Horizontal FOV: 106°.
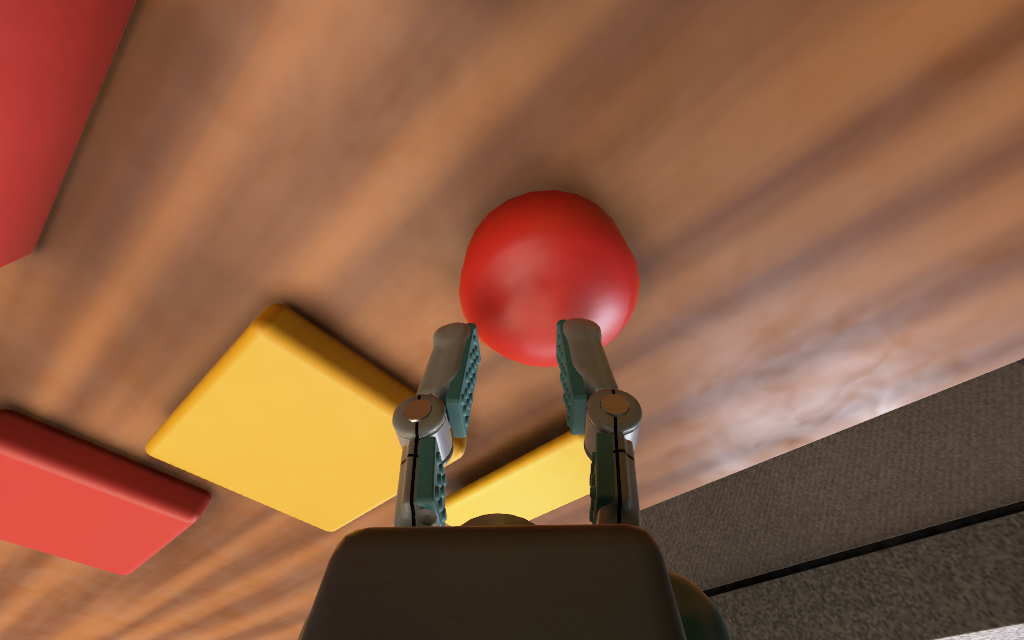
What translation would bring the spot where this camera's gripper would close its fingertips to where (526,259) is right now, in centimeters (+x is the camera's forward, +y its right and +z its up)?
(0.8, 0.3, 3.3)

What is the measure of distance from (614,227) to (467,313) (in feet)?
0.203

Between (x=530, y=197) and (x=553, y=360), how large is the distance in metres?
0.062

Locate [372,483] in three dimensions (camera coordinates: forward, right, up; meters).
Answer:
(0.220, -0.079, -0.093)

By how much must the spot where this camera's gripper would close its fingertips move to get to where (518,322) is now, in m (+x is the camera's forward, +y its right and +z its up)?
(0.019, 0.001, 0.012)

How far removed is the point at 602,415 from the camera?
9.0cm

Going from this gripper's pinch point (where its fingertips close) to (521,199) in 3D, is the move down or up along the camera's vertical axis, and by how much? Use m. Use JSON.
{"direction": "up", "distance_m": 0.057}

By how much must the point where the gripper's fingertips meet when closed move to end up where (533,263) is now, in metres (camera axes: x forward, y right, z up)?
(0.008, 0.005, 0.031)

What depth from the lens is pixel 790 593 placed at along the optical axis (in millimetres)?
817

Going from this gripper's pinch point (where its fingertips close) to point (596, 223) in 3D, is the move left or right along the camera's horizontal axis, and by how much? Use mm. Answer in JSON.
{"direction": "right", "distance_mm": 26}

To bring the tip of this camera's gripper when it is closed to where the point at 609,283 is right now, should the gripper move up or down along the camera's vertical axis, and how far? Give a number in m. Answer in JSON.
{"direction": "up", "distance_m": 0.025}

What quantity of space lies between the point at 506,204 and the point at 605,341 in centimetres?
6.4

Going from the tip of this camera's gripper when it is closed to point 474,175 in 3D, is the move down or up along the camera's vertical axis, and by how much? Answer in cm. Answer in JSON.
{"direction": "up", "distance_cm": 6.6}

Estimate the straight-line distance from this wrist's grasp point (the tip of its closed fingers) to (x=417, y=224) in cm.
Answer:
7.2

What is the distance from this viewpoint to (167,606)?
1.281 feet

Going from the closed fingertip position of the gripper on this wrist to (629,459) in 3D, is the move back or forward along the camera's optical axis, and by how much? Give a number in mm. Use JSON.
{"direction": "back", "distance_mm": 36}

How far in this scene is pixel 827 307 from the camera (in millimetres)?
174

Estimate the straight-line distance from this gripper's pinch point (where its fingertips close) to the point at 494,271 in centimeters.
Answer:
3.2

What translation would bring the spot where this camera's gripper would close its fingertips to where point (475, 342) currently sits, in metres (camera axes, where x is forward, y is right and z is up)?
(0.001, -0.013, 0.006)

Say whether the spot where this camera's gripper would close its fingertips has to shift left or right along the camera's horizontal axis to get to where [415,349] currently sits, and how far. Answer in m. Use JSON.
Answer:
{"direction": "left", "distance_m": 0.049}
